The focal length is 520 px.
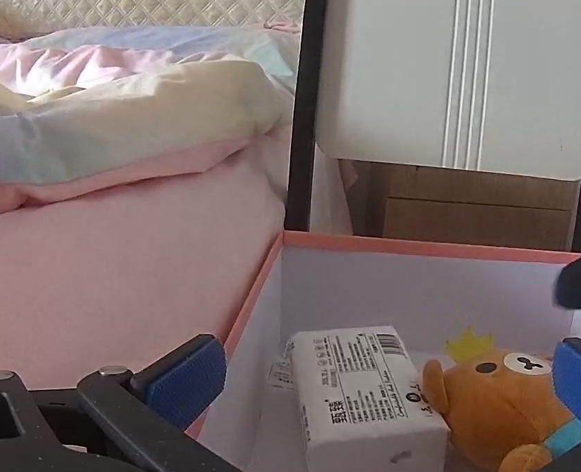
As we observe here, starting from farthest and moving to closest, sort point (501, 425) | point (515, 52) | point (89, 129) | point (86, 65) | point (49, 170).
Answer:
1. point (86, 65)
2. point (515, 52)
3. point (89, 129)
4. point (49, 170)
5. point (501, 425)

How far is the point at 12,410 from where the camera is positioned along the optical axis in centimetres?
8.1

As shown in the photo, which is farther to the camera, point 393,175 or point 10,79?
point 393,175

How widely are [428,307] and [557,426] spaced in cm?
20.9

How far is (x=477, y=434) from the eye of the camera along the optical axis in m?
0.283

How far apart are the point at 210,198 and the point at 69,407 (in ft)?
1.046

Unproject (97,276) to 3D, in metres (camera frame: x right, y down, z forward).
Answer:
(-0.099, 0.021, 0.252)

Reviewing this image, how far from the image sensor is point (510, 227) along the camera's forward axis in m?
0.947

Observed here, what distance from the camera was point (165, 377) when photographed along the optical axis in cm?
11.0

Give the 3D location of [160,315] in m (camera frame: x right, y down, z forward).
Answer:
(-0.065, 0.039, 0.252)

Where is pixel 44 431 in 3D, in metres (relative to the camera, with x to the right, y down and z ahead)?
(-0.042, 0.032, 0.075)

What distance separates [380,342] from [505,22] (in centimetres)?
32.4

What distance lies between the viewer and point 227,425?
0.264 m

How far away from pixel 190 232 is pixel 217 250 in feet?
0.072

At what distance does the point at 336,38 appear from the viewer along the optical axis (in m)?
0.466

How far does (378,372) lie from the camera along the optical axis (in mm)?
336

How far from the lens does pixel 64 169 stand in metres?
0.317

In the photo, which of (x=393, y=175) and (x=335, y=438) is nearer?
(x=335, y=438)

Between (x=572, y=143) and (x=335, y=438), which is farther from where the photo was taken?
(x=572, y=143)

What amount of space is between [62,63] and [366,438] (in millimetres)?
527

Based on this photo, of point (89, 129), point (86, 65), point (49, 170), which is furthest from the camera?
point (86, 65)

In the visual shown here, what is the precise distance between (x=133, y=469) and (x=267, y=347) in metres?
0.342

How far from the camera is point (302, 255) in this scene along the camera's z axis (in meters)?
0.467
